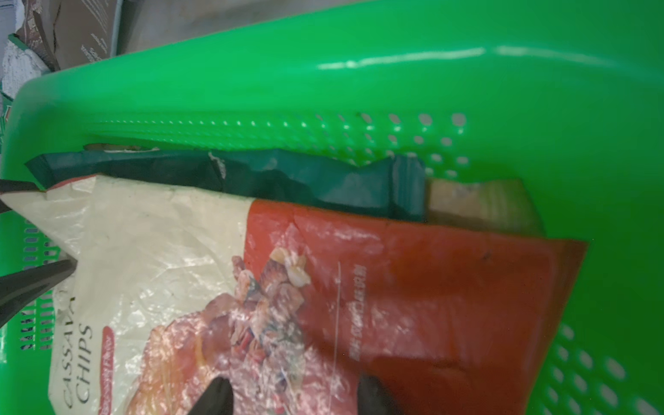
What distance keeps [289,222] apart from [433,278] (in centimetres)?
4.8

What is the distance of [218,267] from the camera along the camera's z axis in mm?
116

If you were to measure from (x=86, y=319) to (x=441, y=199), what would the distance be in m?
0.192

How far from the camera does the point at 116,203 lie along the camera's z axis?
14.3 centimetres

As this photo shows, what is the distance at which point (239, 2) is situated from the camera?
200 mm

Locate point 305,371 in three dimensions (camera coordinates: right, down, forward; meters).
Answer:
(-0.010, 0.053, 0.098)

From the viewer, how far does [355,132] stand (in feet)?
0.314

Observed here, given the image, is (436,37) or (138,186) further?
(138,186)

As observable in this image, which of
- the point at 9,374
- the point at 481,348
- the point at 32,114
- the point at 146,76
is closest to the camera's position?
the point at 481,348

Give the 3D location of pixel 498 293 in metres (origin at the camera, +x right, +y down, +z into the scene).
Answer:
(0.045, 0.022, 0.084)

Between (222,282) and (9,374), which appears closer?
(222,282)

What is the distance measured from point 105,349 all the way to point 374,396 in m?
0.148

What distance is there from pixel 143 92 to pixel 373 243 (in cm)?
10.9

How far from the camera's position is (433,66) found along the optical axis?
6.8cm

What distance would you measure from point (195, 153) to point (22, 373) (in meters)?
0.241

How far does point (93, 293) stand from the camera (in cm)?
14.5

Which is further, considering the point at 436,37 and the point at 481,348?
the point at 481,348

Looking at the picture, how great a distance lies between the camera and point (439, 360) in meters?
0.088

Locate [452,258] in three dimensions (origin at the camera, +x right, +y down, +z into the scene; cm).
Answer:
(3.3, 1.4, 8.7)

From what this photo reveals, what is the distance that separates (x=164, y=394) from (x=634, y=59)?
17.5cm

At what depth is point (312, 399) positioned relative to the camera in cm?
9.6

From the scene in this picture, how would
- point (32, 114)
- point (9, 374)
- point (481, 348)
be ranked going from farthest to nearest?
point (9, 374) → point (32, 114) → point (481, 348)

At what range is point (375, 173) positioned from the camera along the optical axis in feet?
0.331
